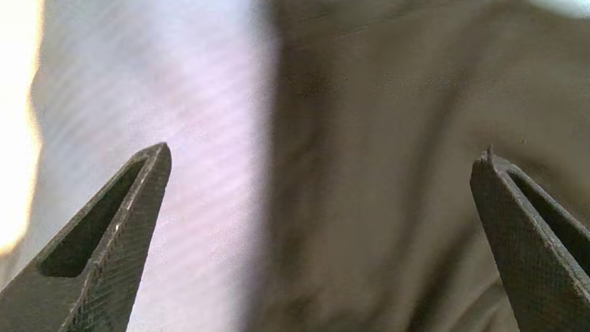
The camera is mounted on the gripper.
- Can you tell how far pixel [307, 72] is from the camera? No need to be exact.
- It's 211 mm away.
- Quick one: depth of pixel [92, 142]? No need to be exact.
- I'd estimate 207 mm.
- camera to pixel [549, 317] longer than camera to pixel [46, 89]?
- No.
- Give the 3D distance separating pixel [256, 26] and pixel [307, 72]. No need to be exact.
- roughly 35 mm
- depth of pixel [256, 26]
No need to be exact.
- Somewhere near 207 mm.
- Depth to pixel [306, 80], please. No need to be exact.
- 211 mm or so.
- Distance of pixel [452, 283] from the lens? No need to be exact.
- It's about 236 mm away.
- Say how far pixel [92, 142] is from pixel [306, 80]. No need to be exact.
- I get 113 mm.
